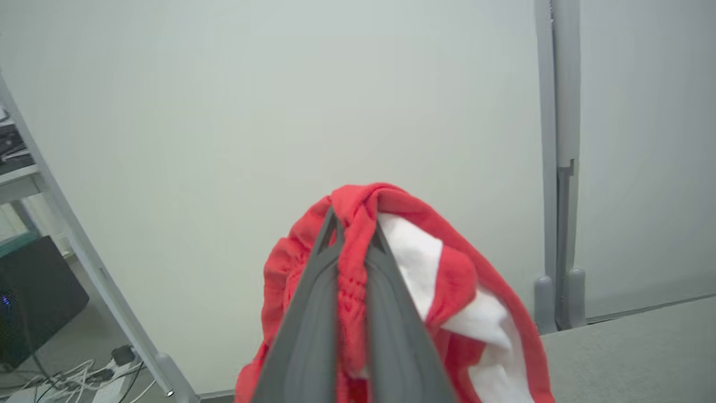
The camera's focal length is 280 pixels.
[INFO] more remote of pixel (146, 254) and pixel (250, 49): Pixel (146, 254).
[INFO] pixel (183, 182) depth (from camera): 561 mm.
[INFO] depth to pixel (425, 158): 534 mm.
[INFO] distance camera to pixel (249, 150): 535 mm.
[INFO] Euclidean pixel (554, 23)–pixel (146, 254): 952 mm.
